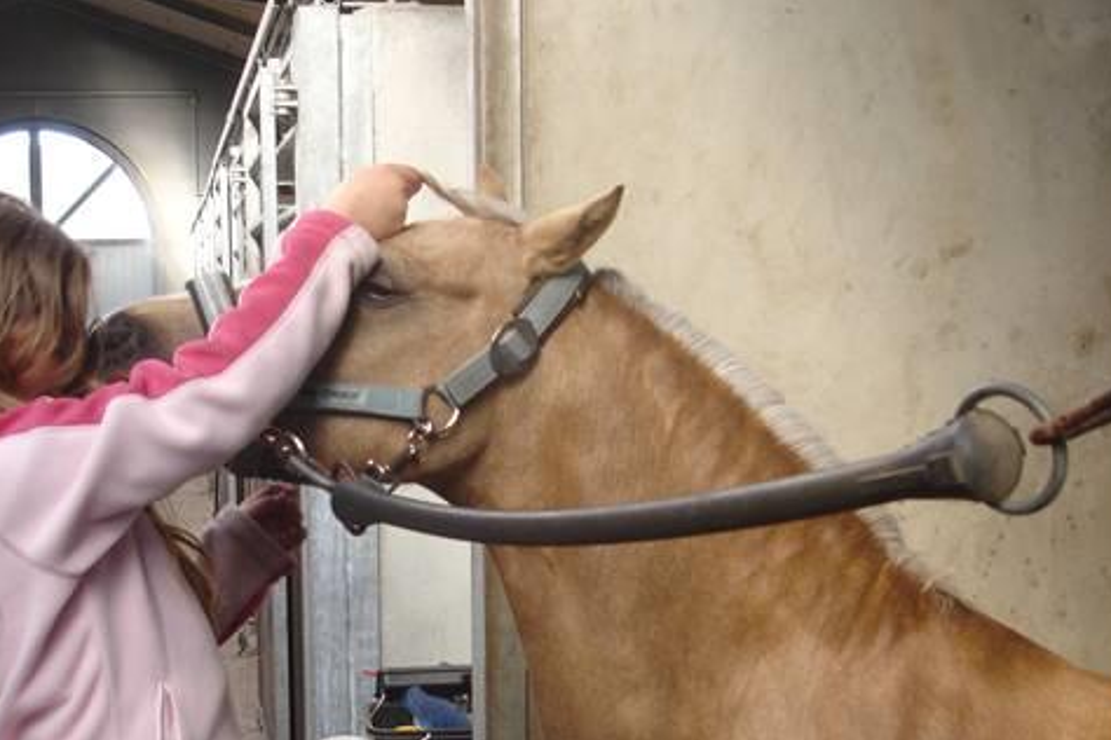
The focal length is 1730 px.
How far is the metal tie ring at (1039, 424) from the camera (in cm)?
163.8
